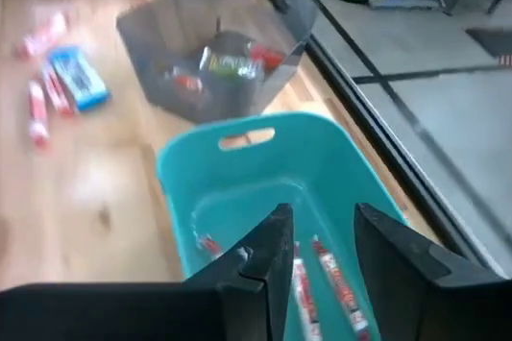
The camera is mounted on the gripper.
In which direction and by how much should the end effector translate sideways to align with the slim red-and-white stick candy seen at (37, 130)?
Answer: About 24.3 cm to the left.
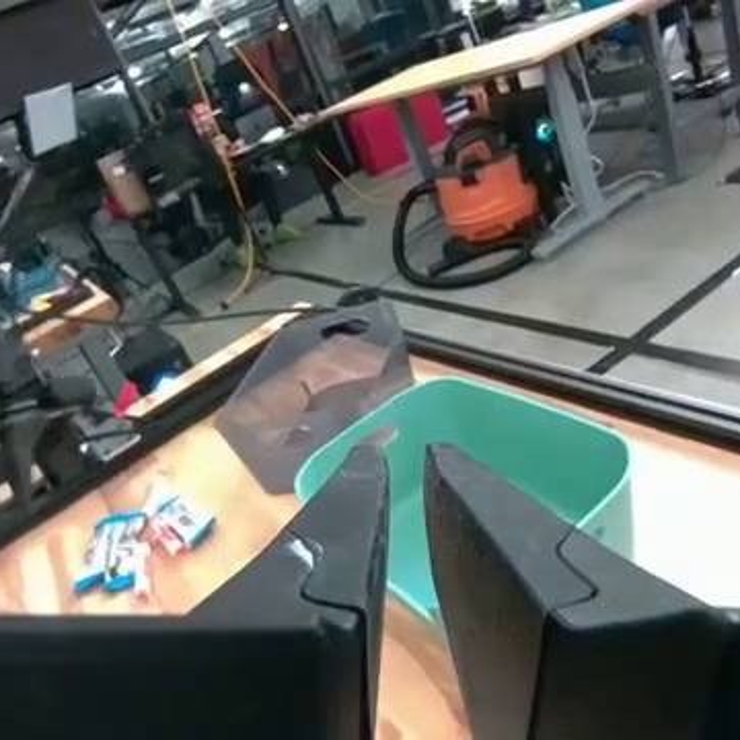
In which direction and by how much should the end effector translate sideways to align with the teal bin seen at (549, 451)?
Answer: About 11.3 cm to the right.
